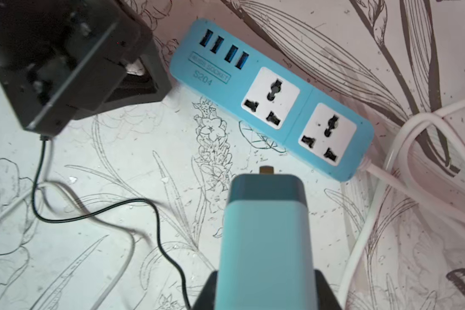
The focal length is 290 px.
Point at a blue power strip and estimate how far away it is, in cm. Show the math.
Pixel: (217, 64)
Edges: (181, 43), (362, 157)
Span in pixels = √((362 − 181)² + (157 − 43)²) = 214 px
Real span ≈ 15.6 cm
Depth = focal length × real span ÷ span in pixels = 290 × 15.6 ÷ 214 = 21.1 cm
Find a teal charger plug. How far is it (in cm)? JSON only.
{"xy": [265, 309], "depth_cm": 6.7}
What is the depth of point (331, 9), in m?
0.25
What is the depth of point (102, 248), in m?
0.23
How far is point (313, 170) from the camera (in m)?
0.24
